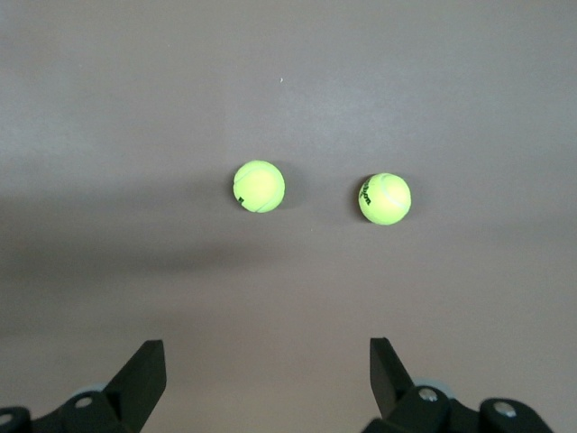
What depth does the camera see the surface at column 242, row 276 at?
Approx. 51.2 centimeters.
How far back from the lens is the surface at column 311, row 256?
Approx. 51.0 centimeters.
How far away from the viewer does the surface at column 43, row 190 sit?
Approx. 47.8 centimeters.
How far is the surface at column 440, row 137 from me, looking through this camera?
Approx. 48.1 centimeters.
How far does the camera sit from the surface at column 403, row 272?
Approx. 51.8 centimeters.
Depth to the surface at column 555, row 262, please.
Approx. 52.1 centimeters.
